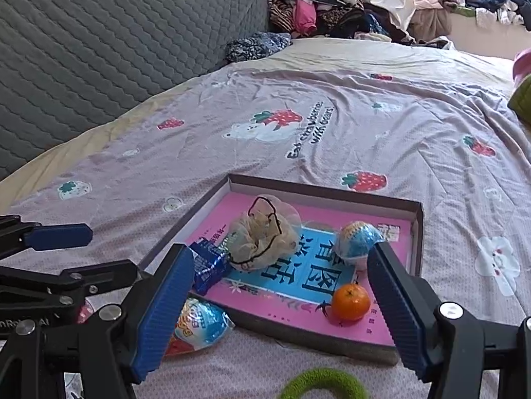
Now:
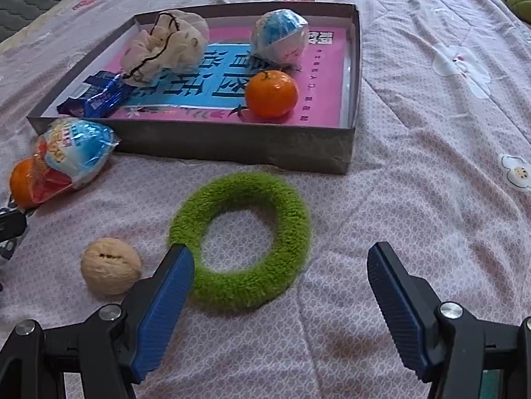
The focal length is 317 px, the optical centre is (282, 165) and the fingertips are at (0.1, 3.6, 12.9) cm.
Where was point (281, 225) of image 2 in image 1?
out of view
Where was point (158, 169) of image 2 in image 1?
[260, 347]
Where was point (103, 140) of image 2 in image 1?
[221, 324]
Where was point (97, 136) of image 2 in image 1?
[217, 322]
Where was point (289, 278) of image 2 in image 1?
out of view
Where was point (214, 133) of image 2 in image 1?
[309, 336]
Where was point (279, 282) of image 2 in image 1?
out of view
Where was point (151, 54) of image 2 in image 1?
[257, 250]
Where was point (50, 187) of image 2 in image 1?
[175, 349]
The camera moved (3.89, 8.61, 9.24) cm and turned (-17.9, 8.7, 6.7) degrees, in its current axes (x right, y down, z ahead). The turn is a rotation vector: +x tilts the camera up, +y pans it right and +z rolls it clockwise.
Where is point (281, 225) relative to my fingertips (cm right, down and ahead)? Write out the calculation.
In image 1: out of view, so can't triangulate
Depth ≈ 15.4 cm
Right of the camera = (x - centre x) × depth / focal length = (281 - 282) × 15.4 / 317 = 0.0 cm
Down from the camera = (y - centre y) × depth / focal length = (225 - 165) × 15.4 / 317 = 2.9 cm
From the fingertips = (right, down, depth) - fingertips = (0.0, 2.9, 15.4) - (0.1, 3.6, 12.9) = (-0.1, -0.7, 2.5) cm
Would the fingertips close on that exact spot? no
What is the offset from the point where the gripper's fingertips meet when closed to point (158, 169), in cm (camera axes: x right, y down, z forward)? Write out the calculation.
In image 1: (260, 347)
Lens distortion: too large to triangulate
Depth ≈ 21.2 cm
Right of the camera ≈ -8.9 cm
Down from the camera ≈ 0.3 cm
From the fingertips = (right, down, depth) - fingertips = (-8.9, 0.3, 21.2) - (0.1, 3.6, 12.9) = (-9.0, -3.3, 8.3) cm
Would the fingertips close on that exact spot? no
